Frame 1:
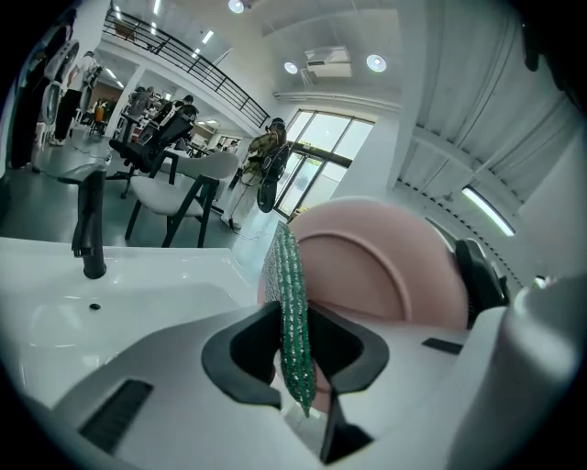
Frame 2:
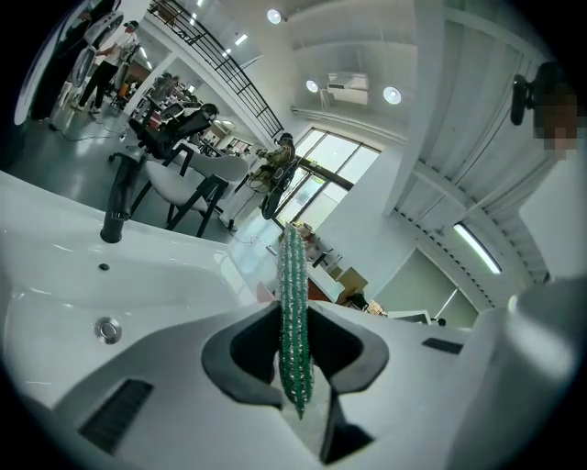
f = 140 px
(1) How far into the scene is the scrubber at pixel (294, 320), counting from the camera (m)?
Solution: 0.09
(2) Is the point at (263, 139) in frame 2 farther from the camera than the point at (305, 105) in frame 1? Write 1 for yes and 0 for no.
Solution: 1
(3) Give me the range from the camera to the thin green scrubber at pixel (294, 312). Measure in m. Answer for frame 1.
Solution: 0.09
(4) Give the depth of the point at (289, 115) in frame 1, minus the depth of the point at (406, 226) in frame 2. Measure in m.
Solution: 1.56
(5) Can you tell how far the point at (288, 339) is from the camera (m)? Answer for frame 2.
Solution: 0.08
